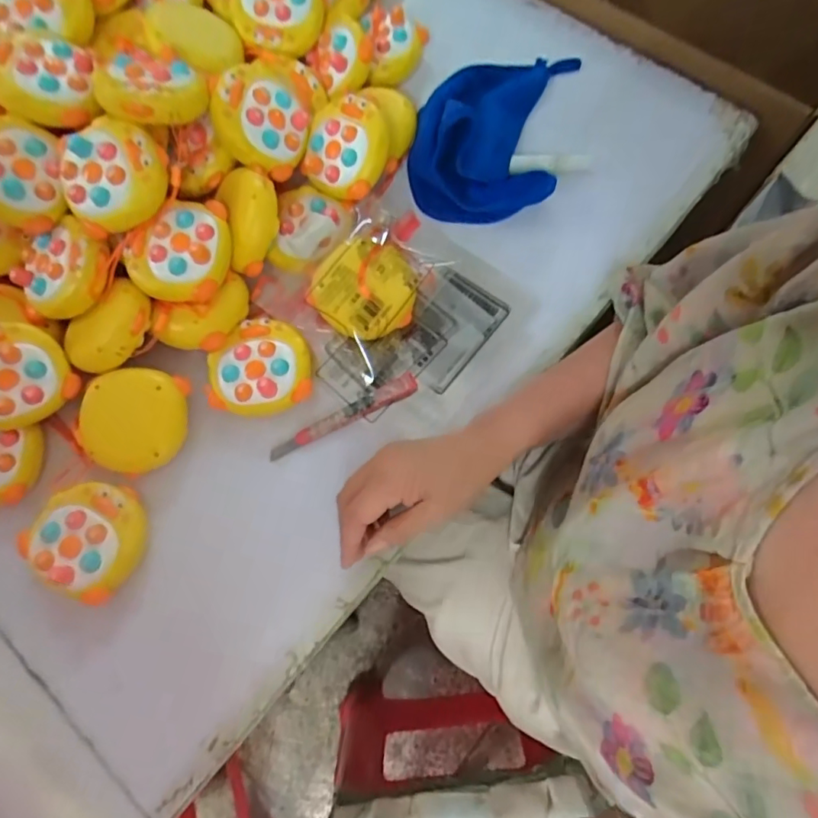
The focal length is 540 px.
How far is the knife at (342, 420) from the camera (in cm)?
45.9
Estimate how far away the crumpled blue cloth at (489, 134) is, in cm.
51.4
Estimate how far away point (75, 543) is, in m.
0.41
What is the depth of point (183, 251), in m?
0.44
